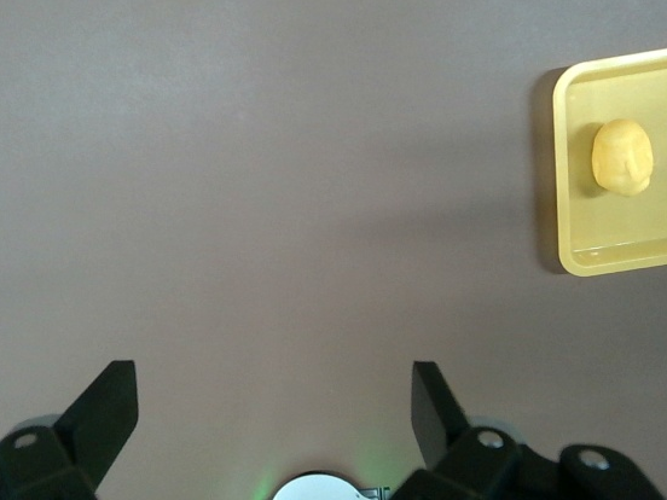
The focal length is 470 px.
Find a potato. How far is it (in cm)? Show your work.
Pixel: (622, 156)
Endpoints: (622, 120), (622, 195)
Size in the image = 195 - 120 = 75 px
True size ≈ 8.5 cm
Depth = focal length * true size / size in the image = 470 * 8.5 / 75 = 53.3 cm
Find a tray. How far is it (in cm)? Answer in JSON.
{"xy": [556, 187], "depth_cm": 56.8}
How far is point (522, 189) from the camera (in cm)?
58.7
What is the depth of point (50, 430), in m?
0.110
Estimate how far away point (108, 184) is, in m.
0.597
